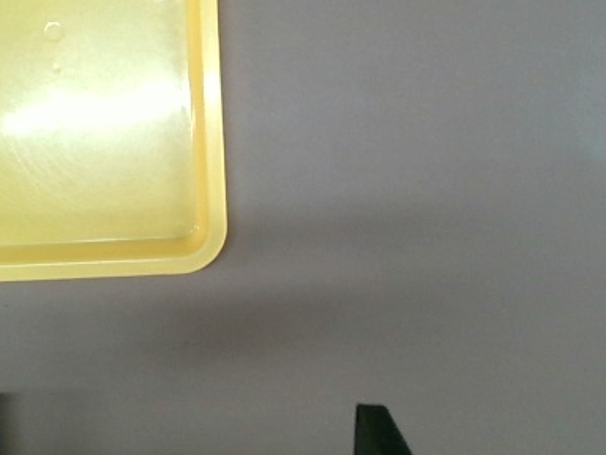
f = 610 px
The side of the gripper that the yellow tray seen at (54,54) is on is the left.
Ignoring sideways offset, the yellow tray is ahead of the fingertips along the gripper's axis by 348mm.
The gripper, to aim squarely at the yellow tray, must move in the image up.
